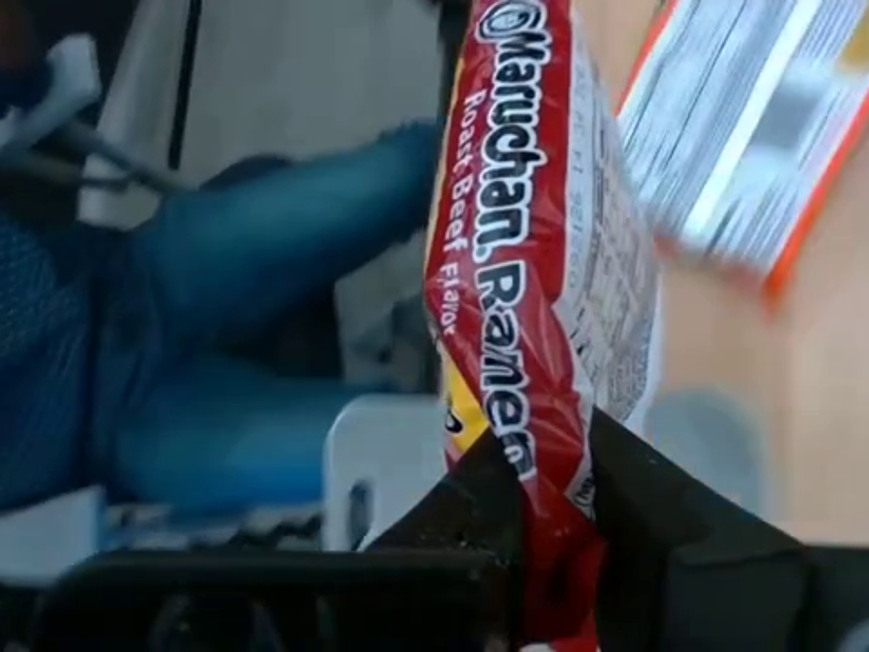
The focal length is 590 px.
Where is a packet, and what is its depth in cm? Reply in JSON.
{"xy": [763, 73], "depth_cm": 25.2}
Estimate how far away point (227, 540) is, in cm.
47.2
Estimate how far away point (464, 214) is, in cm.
9.7
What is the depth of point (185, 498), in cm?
45.4
